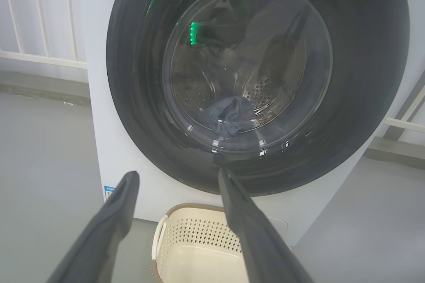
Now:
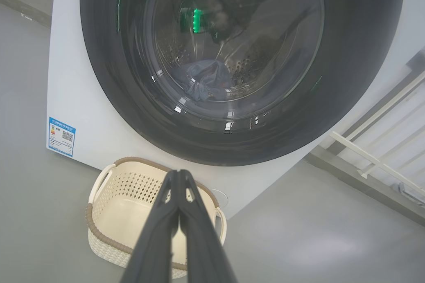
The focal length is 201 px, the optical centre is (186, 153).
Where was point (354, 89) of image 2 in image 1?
[385, 85]
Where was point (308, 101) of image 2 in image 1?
[340, 109]
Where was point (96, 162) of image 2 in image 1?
[151, 216]
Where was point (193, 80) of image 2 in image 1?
[219, 121]
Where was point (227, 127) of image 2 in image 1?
[261, 154]
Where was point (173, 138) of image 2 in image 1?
[214, 179]
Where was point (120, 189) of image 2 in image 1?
[176, 237]
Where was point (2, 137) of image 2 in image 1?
[68, 211]
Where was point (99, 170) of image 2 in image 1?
[156, 222]
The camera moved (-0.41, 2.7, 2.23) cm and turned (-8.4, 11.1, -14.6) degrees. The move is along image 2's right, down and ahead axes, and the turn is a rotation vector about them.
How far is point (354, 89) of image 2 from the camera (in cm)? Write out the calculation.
In image 1: (385, 85)
Lens distortion: too large to triangulate
Depth: about 31.9 cm
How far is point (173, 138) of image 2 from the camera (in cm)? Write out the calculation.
In image 1: (214, 179)
Lens distortion: small
Without the rotation = (214, 179) rotated by (8.4, -11.1, 14.6) degrees = (172, 151)
Shift in y = 151 - 138 = 13 px
Pixels from centre = 151 - 153 = -2 px
Depth = (focal length * move down - pixels from centre * move ahead) / shift = (201 * 2.7 - (-2) * 2.23) / 13 = (542.7 - (-4.46)) / 13 = 547.16 / 13 = 42.1 cm
